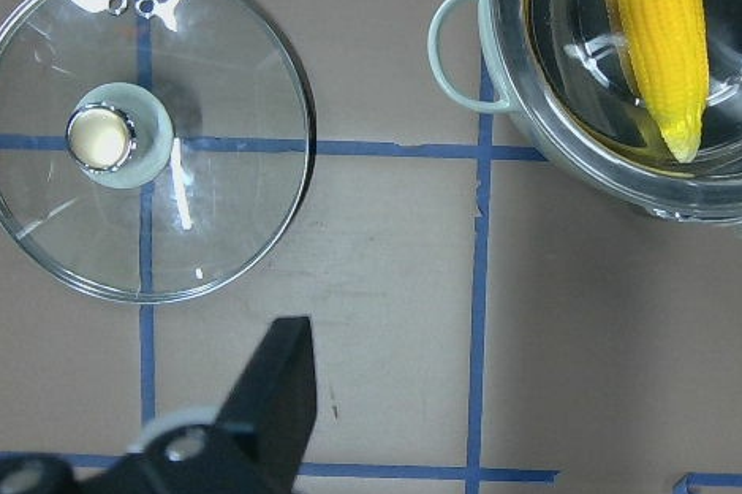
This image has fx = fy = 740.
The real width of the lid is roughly 24.1 cm.
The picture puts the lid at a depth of 47.3 cm.
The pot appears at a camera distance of 38.2 cm.
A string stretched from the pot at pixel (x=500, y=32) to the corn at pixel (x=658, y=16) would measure 9.9 cm.
